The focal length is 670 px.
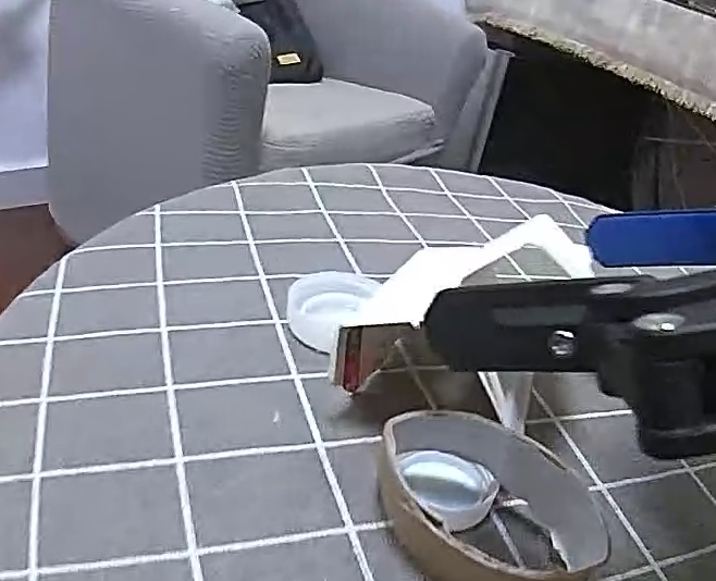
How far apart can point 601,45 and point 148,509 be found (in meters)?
1.321

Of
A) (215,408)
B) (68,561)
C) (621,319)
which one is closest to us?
(621,319)

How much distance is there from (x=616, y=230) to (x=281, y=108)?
0.957 m

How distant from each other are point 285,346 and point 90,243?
11.1 centimetres

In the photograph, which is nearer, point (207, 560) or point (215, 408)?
point (207, 560)

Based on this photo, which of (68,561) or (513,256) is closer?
(68,561)

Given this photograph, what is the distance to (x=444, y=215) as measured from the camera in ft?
1.168

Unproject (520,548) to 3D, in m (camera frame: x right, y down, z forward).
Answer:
(0.043, 0.068, 0.164)

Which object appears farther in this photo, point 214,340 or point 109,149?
point 109,149

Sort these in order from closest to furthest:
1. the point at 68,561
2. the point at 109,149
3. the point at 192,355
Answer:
the point at 68,561 → the point at 192,355 → the point at 109,149

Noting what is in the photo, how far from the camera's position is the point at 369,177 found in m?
0.383

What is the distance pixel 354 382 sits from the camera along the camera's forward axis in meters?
0.203

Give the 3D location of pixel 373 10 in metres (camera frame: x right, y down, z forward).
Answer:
(0.016, -0.584, 1.298)

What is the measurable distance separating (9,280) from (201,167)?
62.1 centimetres

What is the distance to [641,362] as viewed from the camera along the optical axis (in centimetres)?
8.4

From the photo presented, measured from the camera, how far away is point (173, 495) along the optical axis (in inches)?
6.43

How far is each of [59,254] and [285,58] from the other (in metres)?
0.605

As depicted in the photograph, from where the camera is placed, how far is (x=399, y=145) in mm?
1202

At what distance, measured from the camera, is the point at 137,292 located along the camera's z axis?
0.246 m

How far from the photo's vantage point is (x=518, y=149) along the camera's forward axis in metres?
1.609

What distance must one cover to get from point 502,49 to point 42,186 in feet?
3.687

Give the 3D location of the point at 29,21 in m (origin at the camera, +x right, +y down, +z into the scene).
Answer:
(-0.750, -0.660, 1.321)

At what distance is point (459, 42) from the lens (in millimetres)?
1233
